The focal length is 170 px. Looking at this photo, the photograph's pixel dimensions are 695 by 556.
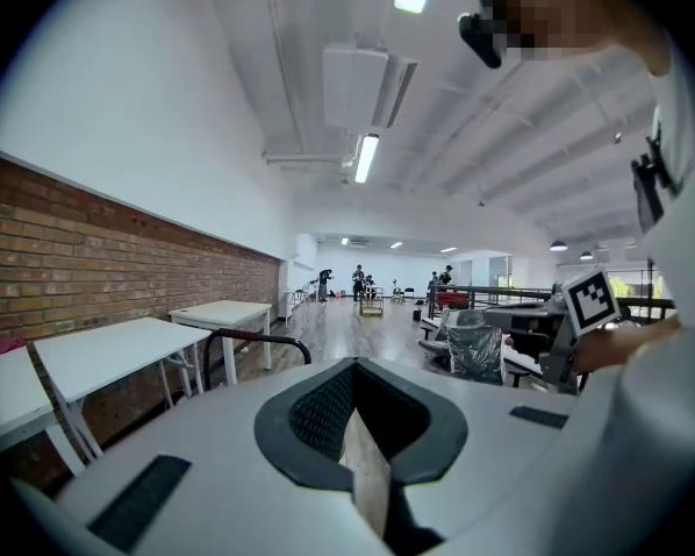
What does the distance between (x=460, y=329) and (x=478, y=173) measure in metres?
3.57

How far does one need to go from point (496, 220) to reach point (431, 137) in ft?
11.69

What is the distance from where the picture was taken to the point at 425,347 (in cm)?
209.1

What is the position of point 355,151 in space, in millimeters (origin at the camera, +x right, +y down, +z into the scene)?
(93, -1663, 1998)

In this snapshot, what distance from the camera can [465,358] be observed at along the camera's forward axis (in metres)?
1.28

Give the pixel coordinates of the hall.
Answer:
[358,285]

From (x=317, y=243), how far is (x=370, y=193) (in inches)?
100.34

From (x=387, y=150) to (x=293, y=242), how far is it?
2752 millimetres

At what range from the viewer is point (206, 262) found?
57.60 inches

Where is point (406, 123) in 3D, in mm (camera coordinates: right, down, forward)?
(881, -2336, 2042)

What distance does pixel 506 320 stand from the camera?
0.604 ft

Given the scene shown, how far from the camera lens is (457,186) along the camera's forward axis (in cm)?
365.4

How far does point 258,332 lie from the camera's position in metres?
2.80

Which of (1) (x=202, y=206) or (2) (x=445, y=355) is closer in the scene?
(1) (x=202, y=206)

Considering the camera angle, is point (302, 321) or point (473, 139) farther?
point (302, 321)

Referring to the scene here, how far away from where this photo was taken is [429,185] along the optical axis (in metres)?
3.81

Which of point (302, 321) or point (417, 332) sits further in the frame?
point (302, 321)

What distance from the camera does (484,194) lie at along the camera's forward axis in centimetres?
373.8

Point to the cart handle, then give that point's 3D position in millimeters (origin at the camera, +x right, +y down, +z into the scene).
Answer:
(262, 337), at (-364, 257, 688)
